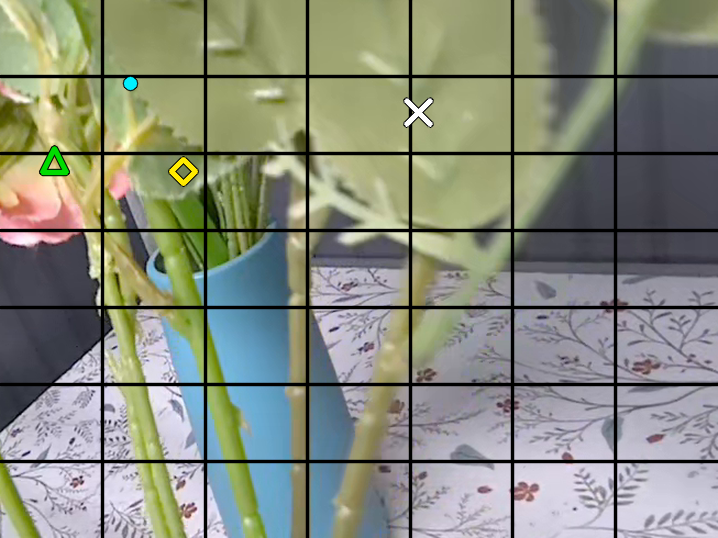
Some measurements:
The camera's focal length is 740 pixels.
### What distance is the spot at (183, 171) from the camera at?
~131 millimeters

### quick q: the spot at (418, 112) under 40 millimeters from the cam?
No

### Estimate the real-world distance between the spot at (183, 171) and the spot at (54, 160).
~64 millimeters

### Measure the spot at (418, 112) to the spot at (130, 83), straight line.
~49 millimeters

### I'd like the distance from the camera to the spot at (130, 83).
~119 millimeters

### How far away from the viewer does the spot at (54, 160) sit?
~177 millimeters

